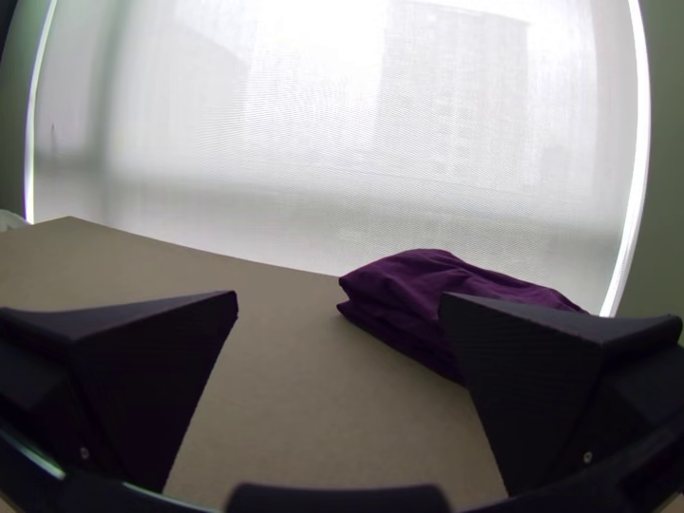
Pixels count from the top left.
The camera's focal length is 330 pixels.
- point column 73, row 296 observed depth: 34.7 centimetres
- shallower of point column 97, row 76 and point column 182, row 309: point column 182, row 309
- straight-line distance point column 97, row 76 to point column 279, row 59: 59.7 centimetres
- distance from camera to point column 544, row 133: 52.6 centimetres
- point column 279, row 59 range from camera: 56.6 centimetres
- range to point column 494, row 21: 47.3 centimetres
- point column 430, row 13 z distance from camera: 49.3 centimetres
- 3D distance between point column 544, row 133 and point column 494, row 21: 25.2 centimetres
